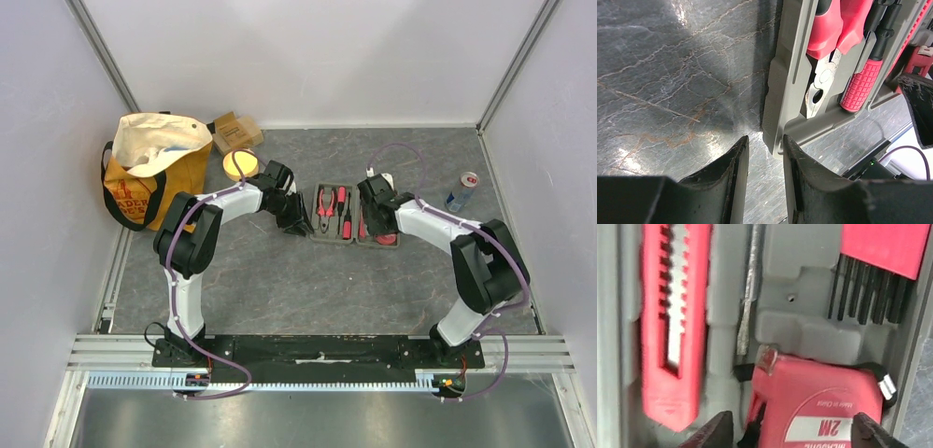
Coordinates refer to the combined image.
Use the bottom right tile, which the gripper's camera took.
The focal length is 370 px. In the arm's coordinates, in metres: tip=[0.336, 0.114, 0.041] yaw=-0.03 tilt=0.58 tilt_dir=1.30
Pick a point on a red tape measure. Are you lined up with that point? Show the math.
Red tape measure: at (817, 433)
Where the gripper would land: (791, 421)
Offset right in the picture ≈ 0.010 m
Offset up in the picture ≈ -0.004 m
Picture right, in the arm's axes = (cos(yaw), sin(yaw)) = (cos(-0.03), sin(-0.03)) = (1.000, -0.030)
Picture up, in the arm's axes = (-sin(yaw), cos(yaw)) = (0.030, 1.000)
Move = offset right × picture right + offset up × picture up = 0.010 × (1.000, -0.030) + (-0.004) × (0.030, 1.000) = (0.010, -0.004) m
Goal = tip + move = (0.336, 0.114) + (0.010, -0.004) = (0.346, 0.110) m
Length of the move = √(0.010² + (-0.004)²) = 0.011 m
Lined up (within 0.02 m)? 0.011 < 0.02, so yes
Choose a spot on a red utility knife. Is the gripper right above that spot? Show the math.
Red utility knife: at (670, 290)
Where the gripper would land: (791, 421)
Offset right in the picture ≈ -0.043 m
Offset up in the picture ≈ 0.052 m
Picture right, in the arm's axes = (cos(yaw), sin(yaw)) = (cos(-0.03), sin(-0.03)) = (1.000, -0.030)
Picture up, in the arm's axes = (-sin(yaw), cos(yaw)) = (0.030, 1.000)
Move = offset right × picture right + offset up × picture up = -0.043 × (1.000, -0.030) + 0.052 × (0.030, 1.000) = (-0.041, 0.053) m
Goal = tip + move = (0.336, 0.114) + (-0.041, 0.053) = (0.295, 0.167) m
Length of the move = √((-0.041)² + 0.053²) = 0.067 m
Lined up (within 0.02 m)? 0.067 ≥ 0.02, so no
